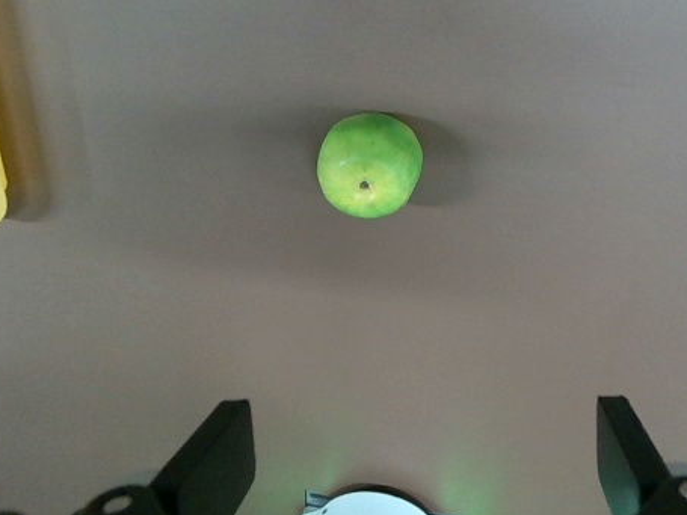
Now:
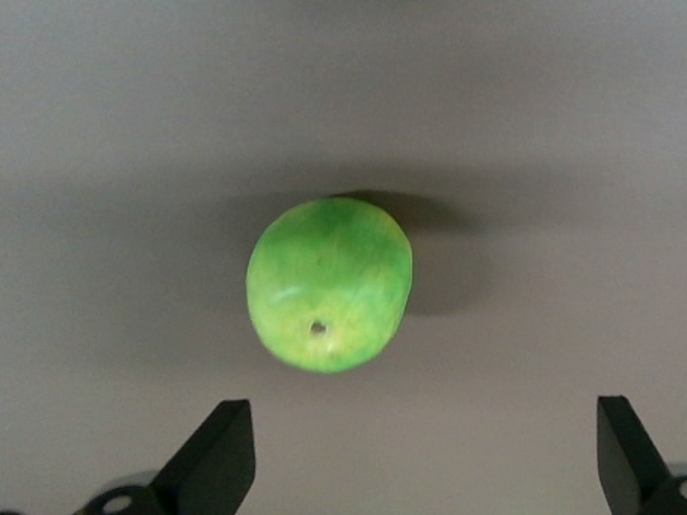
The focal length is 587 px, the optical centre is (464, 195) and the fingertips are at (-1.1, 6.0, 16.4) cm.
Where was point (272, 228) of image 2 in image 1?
[339, 123]
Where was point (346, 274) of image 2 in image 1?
[387, 153]
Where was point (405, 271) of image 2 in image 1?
[419, 162]
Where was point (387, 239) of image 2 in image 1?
[411, 140]
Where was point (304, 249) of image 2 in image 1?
[363, 135]
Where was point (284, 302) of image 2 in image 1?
[347, 165]
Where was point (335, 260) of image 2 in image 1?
[382, 144]
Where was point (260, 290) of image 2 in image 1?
[332, 157]
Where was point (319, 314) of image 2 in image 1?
[367, 175]
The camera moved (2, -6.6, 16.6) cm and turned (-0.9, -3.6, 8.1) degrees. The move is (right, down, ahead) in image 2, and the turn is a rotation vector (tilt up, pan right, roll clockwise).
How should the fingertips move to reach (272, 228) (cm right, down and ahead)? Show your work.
Match in image 1: (339, 123)
Lens distortion: small
Without the rotation = (339, 123) rotated by (0.9, 3.6, -8.1) degrees = (367, 130)
Parallax in y = 130 − 228 = -98 px
Pixels from centre = 130 − 195 = -65 px
Depth = (focal length × move down − pixels from centre × move ahead) ÷ parallax = (587 × (-6.6) − (-65) × 16.6) ÷ (-98) = (-3874.2 − (-1079)) ÷ (-98) = -2795.2 ÷ (-98) = 28.5 cm
Right of the camera = (x − centre x) × depth ÷ focal length = (272 − 464) × 28.5 ÷ 587 = -9.3 cm
Down from the camera = (y − centre y) × depth ÷ focal length = (228 − 195) × 28.5 ÷ 587 = 1.6 cm
From the fingertips = (right, down, depth) − fingertips = (-9.3, 1.6, 28.5) − (-1.1, 6.0, 16.4) = (-8.2, -4.4, 12.1) cm
Is that point where the fingertips would close? no
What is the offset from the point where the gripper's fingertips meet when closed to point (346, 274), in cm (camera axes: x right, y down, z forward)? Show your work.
Match in image 1: (387, 153)
Lens distortion: small
Without the rotation = (387, 153) rotated by (0.9, 3.6, -8.1) degrees = (418, 153)
Parallax in y = 153 − 274 = -121 px
Pixels from centre = 153 − 195 = -42 px
Depth = (focal length × move down − pixels from centre × move ahead) ÷ parallax = (587 × (-6.6) − (-42) × 16.6) ÷ (-121) = (-3874.2 − (-697.2)) ÷ (-121) = -3177 ÷ (-121) = 26.3 cm
Right of the camera = (x − centre x) × depth ÷ focal length = (346 − 464) × 26.3 ÷ 587 = -5.3 cm
Down from the camera = (y − centre y) × depth ÷ focal length = (274 − 195) × 26.3 ÷ 587 = 3.5 cm
From the fingertips = (right, down, depth) − fingertips = (-5.3, 3.5, 26.3) − (-1.1, 6.0, 16.4) = (-4.2, -2.5, 9.9) cm
Is that point where the fingertips would close? no
